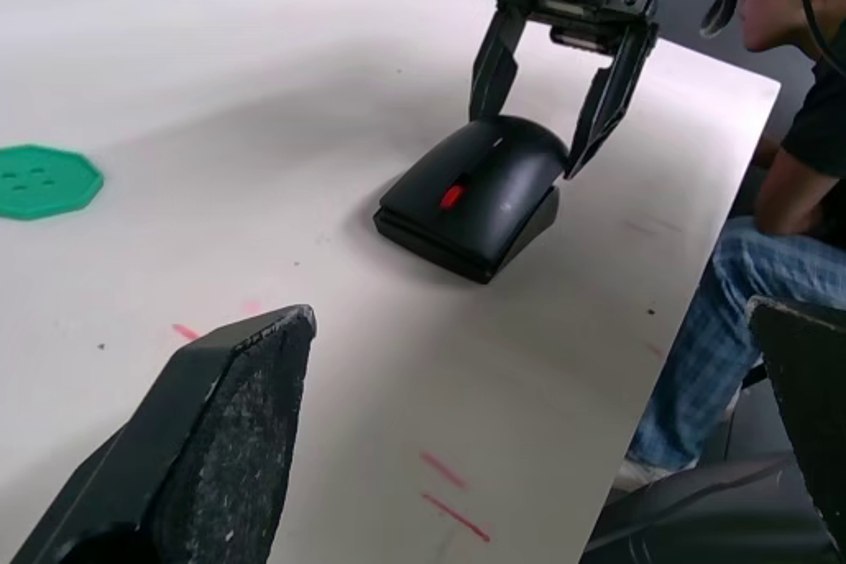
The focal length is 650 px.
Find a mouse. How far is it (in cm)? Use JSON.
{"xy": [477, 199], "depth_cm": 26.5}
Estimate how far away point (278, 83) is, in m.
0.362
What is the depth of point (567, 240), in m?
0.303
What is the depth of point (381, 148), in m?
0.328
